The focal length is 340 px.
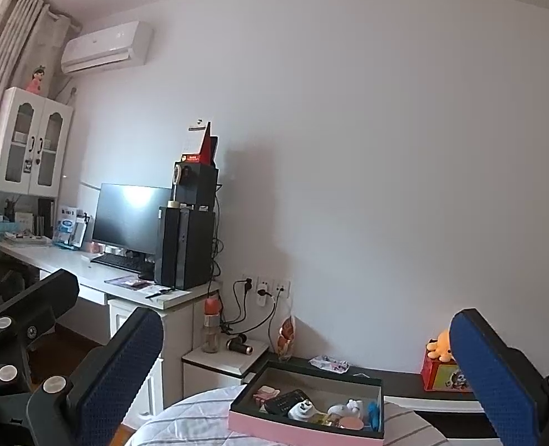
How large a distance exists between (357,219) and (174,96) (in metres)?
1.313

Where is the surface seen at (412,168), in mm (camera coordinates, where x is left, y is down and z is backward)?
(-664, -261, -1555)

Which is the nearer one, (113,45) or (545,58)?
(545,58)

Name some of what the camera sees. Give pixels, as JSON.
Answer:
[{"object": "orange plush toy", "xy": [441, 344]}]

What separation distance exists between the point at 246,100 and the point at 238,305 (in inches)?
43.52

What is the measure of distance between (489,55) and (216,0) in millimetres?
1748

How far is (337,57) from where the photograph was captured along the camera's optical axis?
168.7cm

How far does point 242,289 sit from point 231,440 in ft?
4.062

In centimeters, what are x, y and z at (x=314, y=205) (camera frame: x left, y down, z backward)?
(-19.7, -8.7, -167.9)

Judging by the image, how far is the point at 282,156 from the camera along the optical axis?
173.9 centimetres

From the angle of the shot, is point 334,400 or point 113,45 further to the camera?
point 113,45

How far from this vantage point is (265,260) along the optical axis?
5.691ft

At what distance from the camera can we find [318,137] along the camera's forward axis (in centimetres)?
169.2

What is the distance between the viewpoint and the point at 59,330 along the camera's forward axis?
86.36 inches

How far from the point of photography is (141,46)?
198.2 cm

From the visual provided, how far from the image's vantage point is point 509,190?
1.410 meters

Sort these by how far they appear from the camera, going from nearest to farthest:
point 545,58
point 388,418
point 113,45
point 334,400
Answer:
1. point 388,418
2. point 334,400
3. point 545,58
4. point 113,45

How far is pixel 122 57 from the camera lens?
1.964m
